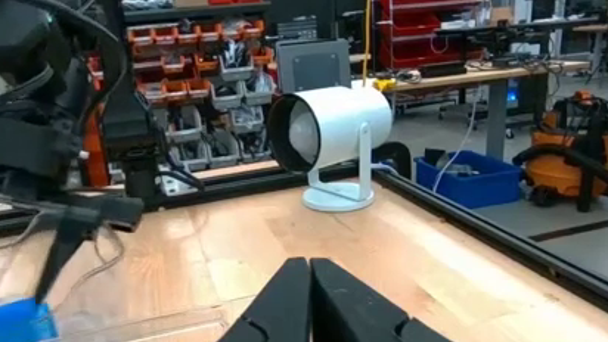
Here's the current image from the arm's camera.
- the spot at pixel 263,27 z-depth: 7.4 ft
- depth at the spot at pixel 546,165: 8.7 ft
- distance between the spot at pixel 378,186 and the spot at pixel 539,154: 7.4 ft
